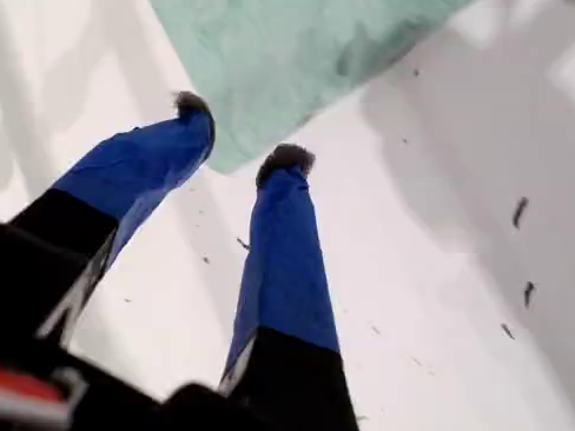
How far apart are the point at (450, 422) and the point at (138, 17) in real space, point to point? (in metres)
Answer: Looks like 0.305 m.
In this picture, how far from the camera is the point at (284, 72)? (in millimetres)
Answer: It's 308 mm away.
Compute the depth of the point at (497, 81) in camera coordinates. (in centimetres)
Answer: About 24.4 cm from the camera.
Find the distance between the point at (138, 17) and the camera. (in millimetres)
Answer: It's 377 mm away.
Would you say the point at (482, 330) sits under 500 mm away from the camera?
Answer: yes
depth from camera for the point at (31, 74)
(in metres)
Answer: 0.470 m.
